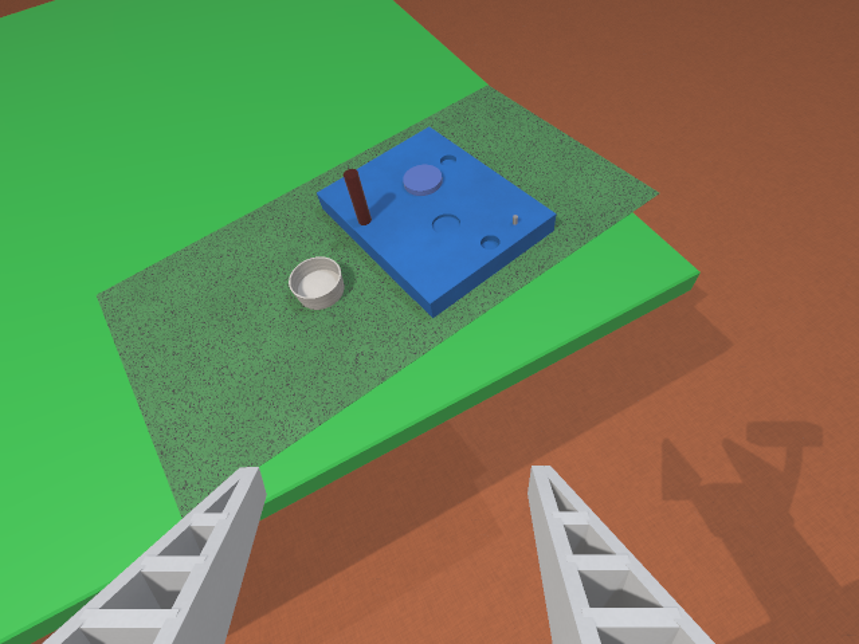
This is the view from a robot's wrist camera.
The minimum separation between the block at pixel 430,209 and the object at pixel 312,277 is 34 mm.
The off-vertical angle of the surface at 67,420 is 90 degrees.
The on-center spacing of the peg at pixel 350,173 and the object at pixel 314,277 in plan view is 76 mm.
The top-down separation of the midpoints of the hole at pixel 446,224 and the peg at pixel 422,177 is 64 mm.
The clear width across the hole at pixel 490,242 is 17 mm.
